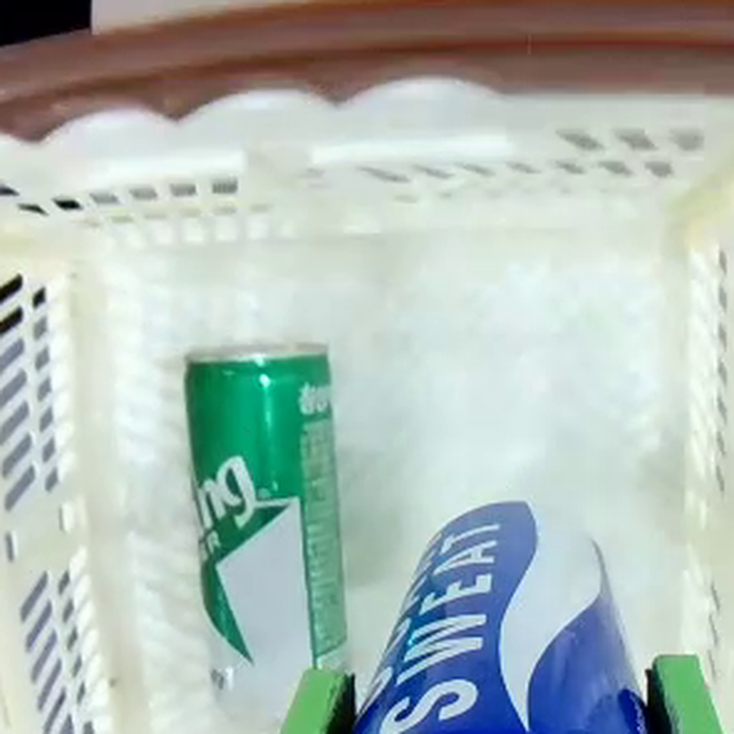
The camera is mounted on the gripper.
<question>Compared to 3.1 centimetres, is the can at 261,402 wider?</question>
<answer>yes</answer>
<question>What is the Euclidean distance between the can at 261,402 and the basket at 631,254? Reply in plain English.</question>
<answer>Straight-line distance, the can at 261,402 to the basket at 631,254: 14.3 centimetres.</answer>
